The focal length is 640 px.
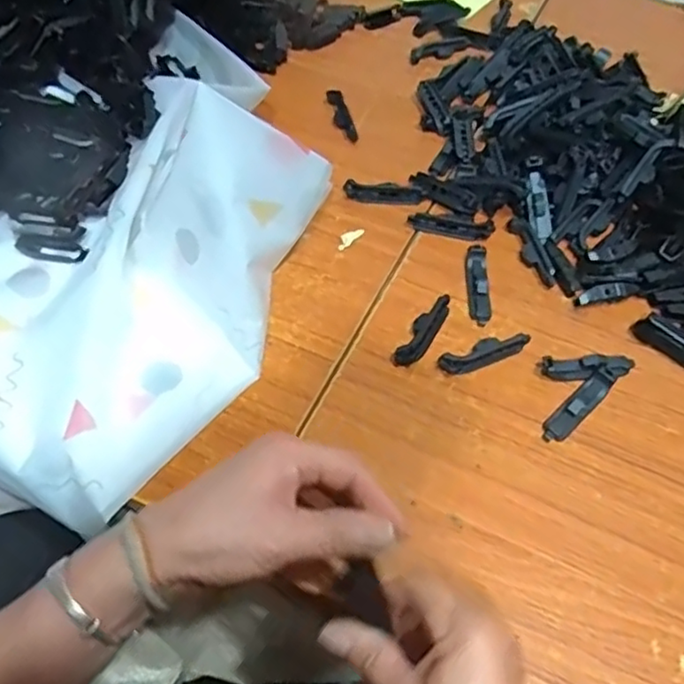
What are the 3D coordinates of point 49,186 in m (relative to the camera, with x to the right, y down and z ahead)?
(-0.245, -0.131, 0.536)

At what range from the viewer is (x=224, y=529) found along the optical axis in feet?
1.020

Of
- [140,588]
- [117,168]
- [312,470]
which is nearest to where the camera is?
[140,588]

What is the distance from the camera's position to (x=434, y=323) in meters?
0.508

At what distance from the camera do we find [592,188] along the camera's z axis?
577mm

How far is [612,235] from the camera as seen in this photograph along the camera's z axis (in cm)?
56.1

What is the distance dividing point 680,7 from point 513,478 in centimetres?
67.9

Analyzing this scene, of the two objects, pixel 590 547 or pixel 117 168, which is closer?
pixel 590 547

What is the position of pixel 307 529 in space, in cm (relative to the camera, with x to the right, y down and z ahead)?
(-1.7, 9.4, 32.0)

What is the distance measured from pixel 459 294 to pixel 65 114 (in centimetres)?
37.7

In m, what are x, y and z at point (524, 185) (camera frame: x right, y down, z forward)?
(0.161, -0.138, 0.564)

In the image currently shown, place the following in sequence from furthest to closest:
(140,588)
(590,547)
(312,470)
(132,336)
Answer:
(132,336) → (590,547) → (312,470) → (140,588)

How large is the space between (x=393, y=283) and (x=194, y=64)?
0.340 meters

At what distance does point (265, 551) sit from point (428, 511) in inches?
6.05

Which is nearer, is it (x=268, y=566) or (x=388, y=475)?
(x=268, y=566)

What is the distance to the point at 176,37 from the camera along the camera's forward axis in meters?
0.715

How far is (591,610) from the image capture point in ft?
1.316

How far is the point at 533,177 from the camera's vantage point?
0.564 metres

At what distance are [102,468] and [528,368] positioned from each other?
32.2 centimetres

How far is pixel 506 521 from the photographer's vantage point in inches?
16.88

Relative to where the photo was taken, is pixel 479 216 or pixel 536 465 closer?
pixel 536 465

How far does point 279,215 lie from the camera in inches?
19.13

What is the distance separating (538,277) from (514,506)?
20.8 cm
